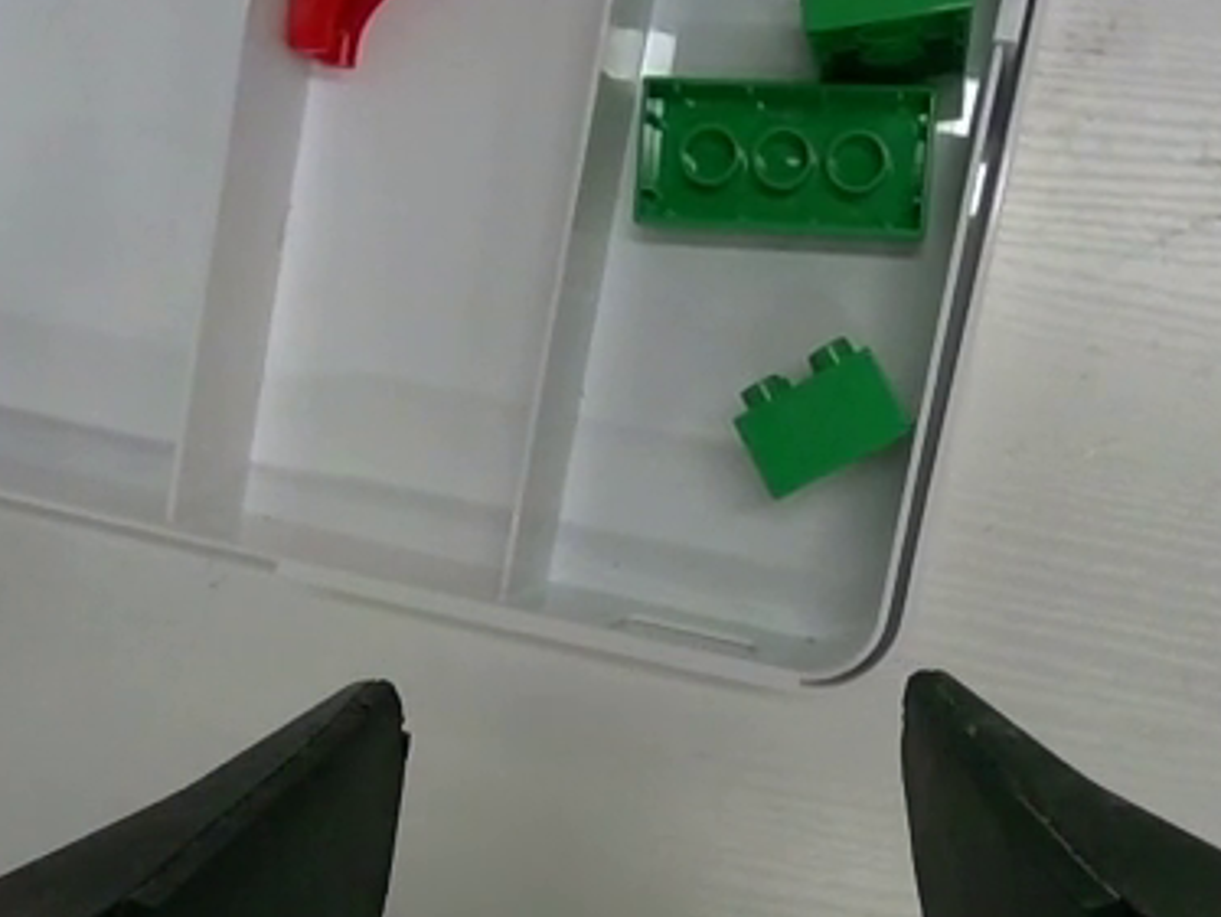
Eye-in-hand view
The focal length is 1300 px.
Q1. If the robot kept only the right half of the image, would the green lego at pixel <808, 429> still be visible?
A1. Yes

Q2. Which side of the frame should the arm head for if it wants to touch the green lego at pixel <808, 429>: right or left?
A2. Right

